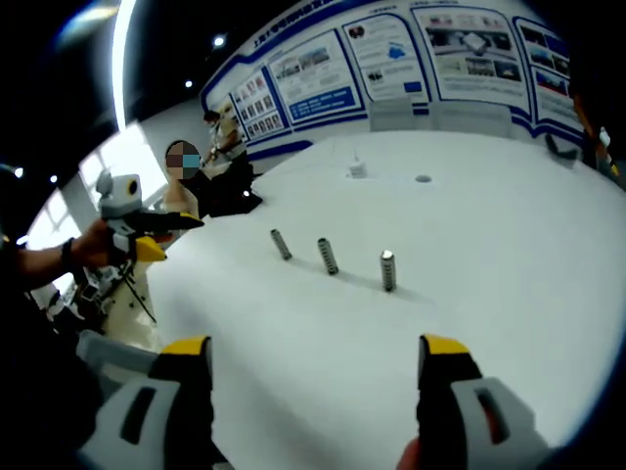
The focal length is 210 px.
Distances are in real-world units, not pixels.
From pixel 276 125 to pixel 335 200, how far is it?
2.901m

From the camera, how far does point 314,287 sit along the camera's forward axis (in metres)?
0.277

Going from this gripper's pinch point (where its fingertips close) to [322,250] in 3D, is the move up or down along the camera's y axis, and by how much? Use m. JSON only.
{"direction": "up", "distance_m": 0.052}

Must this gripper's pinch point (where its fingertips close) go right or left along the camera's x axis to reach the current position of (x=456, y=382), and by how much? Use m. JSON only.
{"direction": "right", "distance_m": 0.052}

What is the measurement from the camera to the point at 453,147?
53.3 centimetres

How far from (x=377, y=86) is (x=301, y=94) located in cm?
101.4

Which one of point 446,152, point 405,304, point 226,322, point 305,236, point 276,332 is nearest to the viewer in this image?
point 405,304

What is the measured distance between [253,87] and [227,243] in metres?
3.153

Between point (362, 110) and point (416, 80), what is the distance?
0.720 metres

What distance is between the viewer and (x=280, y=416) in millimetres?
148

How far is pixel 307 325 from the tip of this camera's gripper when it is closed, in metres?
0.113

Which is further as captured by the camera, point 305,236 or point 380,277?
point 305,236

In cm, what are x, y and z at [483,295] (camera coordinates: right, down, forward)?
(19.4, 6.1, 17.4)

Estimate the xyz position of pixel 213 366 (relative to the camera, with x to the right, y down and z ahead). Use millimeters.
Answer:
(-136, 164, 211)

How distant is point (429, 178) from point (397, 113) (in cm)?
155.9

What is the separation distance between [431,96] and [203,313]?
86.39 inches

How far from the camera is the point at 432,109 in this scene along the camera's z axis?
27.24 inches

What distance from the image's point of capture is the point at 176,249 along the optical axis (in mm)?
568

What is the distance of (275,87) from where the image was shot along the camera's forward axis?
7.281 feet

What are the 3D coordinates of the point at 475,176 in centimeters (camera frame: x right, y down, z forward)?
(37.7, -15.6, 35.9)

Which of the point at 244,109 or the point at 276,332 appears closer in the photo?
the point at 276,332

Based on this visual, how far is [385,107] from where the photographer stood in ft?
5.010

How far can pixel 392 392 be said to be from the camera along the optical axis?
0.141 meters

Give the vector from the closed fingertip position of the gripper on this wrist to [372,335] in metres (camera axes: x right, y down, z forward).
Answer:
(0.055, 0.036, 0.071)

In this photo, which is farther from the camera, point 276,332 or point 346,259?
point 346,259

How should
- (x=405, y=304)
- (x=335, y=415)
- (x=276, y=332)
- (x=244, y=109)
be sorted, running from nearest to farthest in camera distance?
(x=335, y=415), (x=405, y=304), (x=276, y=332), (x=244, y=109)

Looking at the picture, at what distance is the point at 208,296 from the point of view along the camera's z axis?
0.329m
